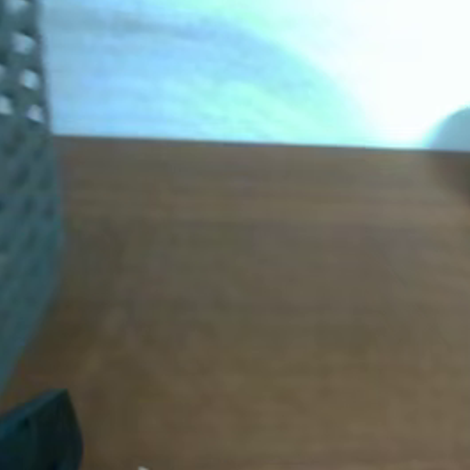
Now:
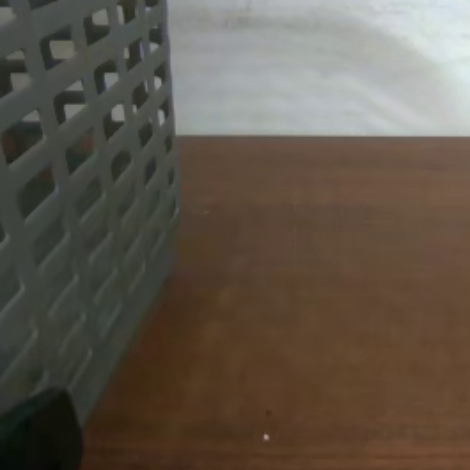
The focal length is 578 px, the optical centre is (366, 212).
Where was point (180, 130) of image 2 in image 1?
[60, 130]
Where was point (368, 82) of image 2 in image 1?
[261, 91]
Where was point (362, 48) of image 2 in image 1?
[256, 58]
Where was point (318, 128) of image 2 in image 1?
[211, 133]
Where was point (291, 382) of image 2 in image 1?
[172, 413]
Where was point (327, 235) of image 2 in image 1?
[214, 254]
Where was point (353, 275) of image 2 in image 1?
[238, 298]
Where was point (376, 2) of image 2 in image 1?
[270, 15]
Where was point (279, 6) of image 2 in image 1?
[170, 11]
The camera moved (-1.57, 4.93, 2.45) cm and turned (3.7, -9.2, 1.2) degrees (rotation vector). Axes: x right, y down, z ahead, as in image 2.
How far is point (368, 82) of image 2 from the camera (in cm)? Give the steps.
Match in image 1: (261, 91)
Lens distortion: small
With the camera's turn undone = (261, 91) rotated by (-3.7, 9.2, -1.2) degrees = (354, 132)
Disparity in y = 132 − 82 = 50 px
Pixels from centre = 132 − 212 = -80 px
Depth = (focal length × move down − pixels from centre × move ahead) ÷ disparity = (578 × 4.93 − (-80) × 2.45) ÷ 50 = (2849.54 − (-196)) ÷ 50 = 3045.54 ÷ 50 = 60.9 cm
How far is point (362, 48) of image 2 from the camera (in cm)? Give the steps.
Match in image 1: (256, 58)
Lens distortion: small
With the camera's turn undone = (256, 58) rotated by (-3.7, 9.2, -1.2) degrees = (348, 101)
Disparity in y = 101 − 48 = 53 px
Pixels from centre = 101 − 212 = -111 px
Depth = (focal length × move down − pixels from centre × move ahead) ÷ disparity = (578 × 4.93 − (-111) × 2.45) ÷ 53 = (2849.54 − (-271.95)) ÷ 53 = 3121.49 ÷ 53 = 58.9 cm
